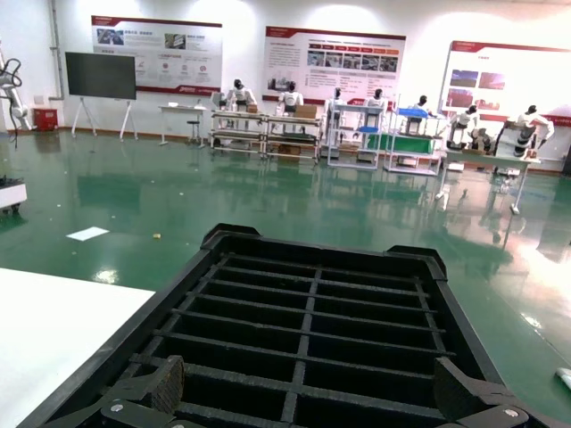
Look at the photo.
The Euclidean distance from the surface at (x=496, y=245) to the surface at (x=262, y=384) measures 3.40 m.
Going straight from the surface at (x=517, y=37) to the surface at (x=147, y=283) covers 6.59 m.
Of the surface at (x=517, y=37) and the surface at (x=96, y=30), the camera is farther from the surface at (x=96, y=30).
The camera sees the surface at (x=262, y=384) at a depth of 0.29 m.
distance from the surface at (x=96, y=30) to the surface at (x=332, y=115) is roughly 4.74 m
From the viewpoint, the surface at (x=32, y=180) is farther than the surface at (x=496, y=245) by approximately 0.66 m.
